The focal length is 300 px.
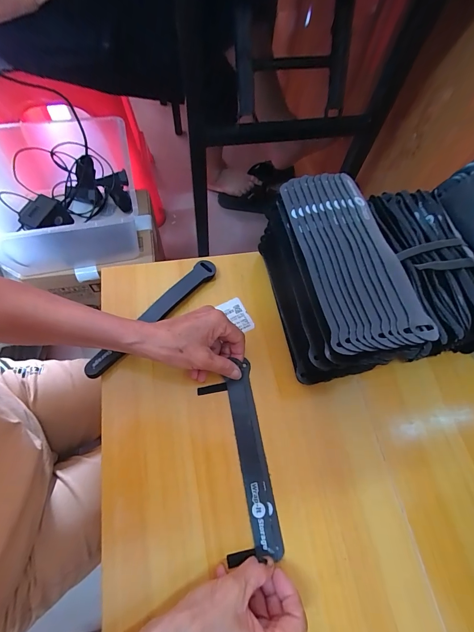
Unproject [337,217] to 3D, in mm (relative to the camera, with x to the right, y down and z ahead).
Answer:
(105, -102, 307)

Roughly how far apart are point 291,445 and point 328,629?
15.1cm

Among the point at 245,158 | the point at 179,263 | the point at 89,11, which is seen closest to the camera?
the point at 179,263

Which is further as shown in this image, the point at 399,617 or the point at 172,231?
the point at 172,231

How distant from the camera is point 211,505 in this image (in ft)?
0.967

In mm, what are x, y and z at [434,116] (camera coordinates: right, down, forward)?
(374, -376, 560)

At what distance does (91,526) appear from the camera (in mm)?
334

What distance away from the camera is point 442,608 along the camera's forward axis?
272 millimetres

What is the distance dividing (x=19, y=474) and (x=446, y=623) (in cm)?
42.3

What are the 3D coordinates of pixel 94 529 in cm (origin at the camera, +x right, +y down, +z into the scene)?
(-16.1, 24.0, 33.4)

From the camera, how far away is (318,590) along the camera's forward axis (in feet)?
0.897

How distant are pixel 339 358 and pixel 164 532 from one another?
0.235m

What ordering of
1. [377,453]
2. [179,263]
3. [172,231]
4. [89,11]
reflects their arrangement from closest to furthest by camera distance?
[377,453], [179,263], [89,11], [172,231]

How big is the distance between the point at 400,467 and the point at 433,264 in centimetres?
22.8

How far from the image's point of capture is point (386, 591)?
276 mm

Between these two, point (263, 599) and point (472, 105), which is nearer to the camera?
point (263, 599)

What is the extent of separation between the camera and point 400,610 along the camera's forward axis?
0.270 meters

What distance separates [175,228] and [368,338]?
3.559 feet

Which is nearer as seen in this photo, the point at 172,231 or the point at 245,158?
the point at 245,158

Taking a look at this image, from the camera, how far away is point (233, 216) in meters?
1.177

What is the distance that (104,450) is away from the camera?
31.0 cm

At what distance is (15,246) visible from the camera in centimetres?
60.3

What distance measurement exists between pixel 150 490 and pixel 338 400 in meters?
0.229
